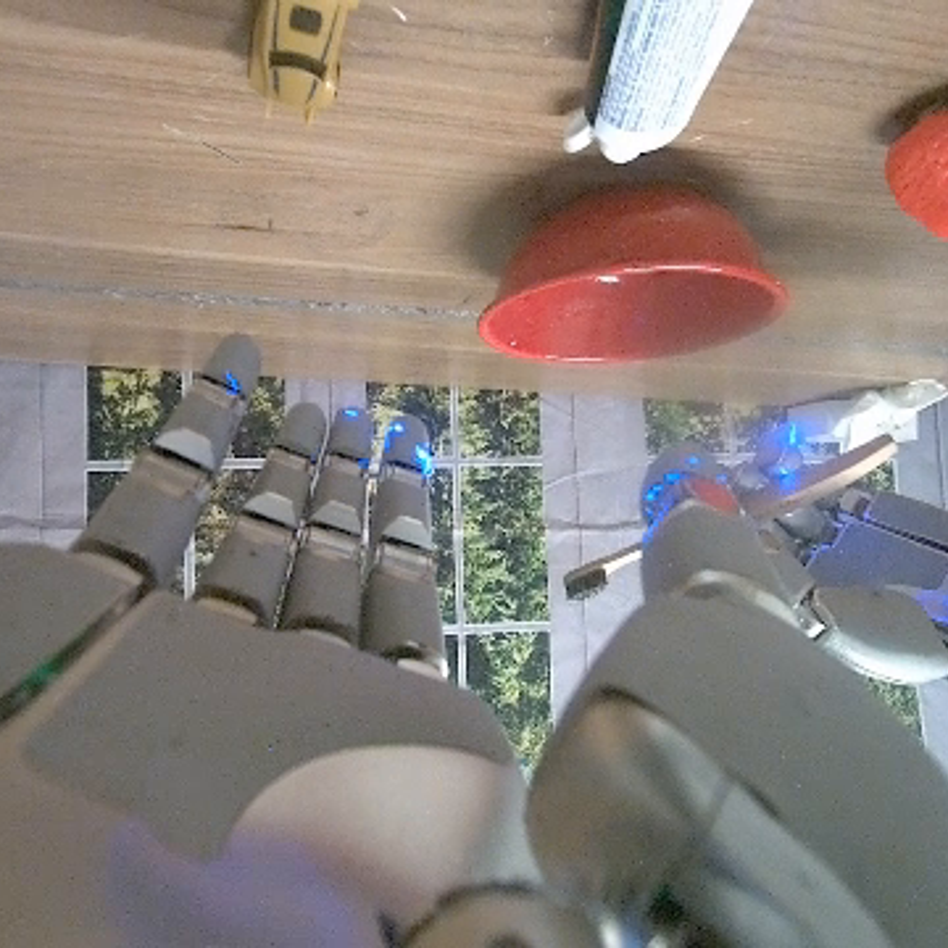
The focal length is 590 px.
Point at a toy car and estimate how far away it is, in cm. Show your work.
Pixel: (296, 48)
Endpoints: (251, 50), (337, 61)
Size in pixels = √((337 - 251)² + (61 - 50)²) = 87 px
True size ≈ 2.9 cm
Distance from the camera = focal length × true size / size in pixels = 590 × 2.9 / 87 = 19.7 cm
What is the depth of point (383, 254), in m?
0.383
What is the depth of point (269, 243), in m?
0.372
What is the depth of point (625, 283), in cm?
38.0
